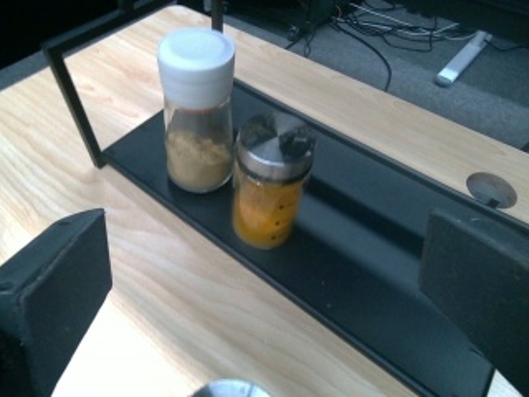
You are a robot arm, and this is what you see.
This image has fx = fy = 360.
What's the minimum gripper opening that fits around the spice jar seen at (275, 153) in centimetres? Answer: about 5.2 centimeters
